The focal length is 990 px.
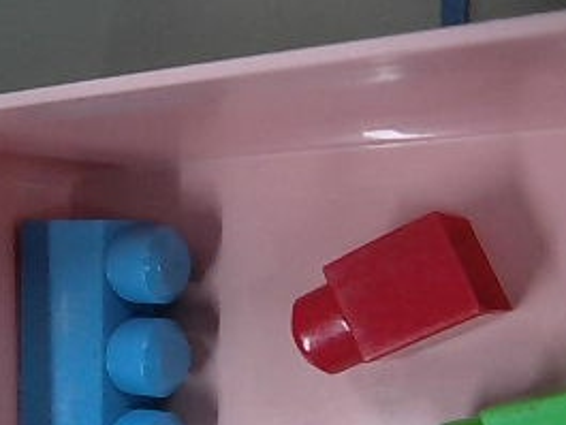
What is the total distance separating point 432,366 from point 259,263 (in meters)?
0.068

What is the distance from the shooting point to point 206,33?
13.93 inches

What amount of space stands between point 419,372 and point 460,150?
0.228 ft

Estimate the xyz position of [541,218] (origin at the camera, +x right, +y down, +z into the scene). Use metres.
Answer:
(0.074, 0.002, 0.298)

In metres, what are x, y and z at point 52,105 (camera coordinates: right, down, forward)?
(-0.061, -0.028, 0.259)

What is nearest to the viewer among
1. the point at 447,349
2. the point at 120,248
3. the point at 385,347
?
the point at 385,347

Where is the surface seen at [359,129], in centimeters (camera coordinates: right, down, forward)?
(2.2, -2.5, 30.2)

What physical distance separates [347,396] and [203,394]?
0.055 meters

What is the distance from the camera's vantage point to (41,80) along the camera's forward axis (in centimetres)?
38.9

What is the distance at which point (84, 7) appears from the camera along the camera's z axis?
379mm

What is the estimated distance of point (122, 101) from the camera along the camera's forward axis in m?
0.257

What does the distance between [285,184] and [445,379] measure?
0.268 feet

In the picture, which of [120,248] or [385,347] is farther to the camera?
[120,248]

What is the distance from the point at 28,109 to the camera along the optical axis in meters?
0.265

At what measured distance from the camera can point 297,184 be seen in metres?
0.334

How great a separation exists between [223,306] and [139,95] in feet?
0.386

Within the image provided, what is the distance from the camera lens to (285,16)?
339mm

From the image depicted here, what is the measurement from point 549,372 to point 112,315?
140mm

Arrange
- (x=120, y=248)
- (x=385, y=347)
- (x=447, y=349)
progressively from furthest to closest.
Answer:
(x=120, y=248) → (x=447, y=349) → (x=385, y=347)

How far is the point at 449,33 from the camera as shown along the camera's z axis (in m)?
0.206

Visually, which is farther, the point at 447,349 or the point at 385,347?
the point at 447,349

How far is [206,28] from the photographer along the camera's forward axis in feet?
1.161
